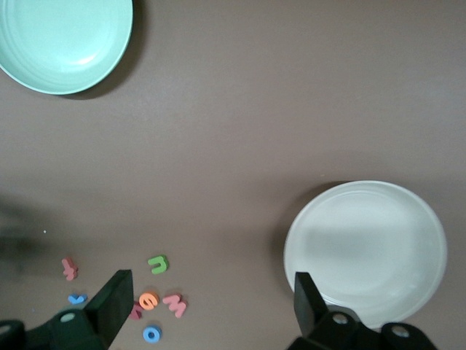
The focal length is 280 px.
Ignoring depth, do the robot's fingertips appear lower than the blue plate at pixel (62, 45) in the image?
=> Yes.
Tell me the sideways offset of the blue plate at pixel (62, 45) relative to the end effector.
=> Estimate: 214 mm to the left.
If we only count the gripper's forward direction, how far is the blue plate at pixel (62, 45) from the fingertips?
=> 230 mm along the approach axis.
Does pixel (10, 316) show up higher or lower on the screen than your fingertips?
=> In the picture, pixel (10, 316) appears lower than the fingertips.
